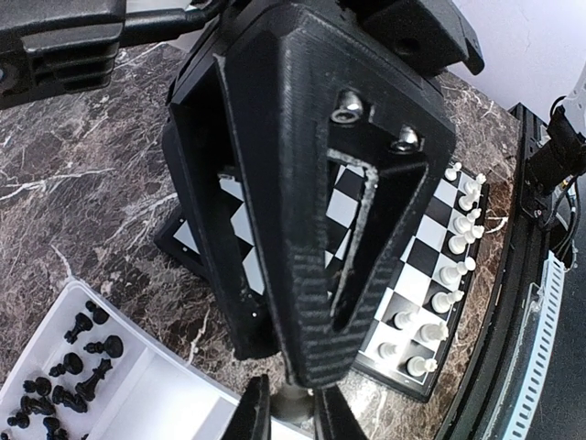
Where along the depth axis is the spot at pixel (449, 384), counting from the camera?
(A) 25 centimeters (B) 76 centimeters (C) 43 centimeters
A
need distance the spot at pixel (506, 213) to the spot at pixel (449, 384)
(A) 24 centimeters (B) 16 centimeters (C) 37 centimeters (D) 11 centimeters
A
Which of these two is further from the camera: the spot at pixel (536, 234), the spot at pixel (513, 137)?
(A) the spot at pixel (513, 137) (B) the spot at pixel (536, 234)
A
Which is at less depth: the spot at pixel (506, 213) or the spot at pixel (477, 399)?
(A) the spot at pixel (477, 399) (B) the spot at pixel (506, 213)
A
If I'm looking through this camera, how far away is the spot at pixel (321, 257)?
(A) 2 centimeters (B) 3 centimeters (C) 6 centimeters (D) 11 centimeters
C
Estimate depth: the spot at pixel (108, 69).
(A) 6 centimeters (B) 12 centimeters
A
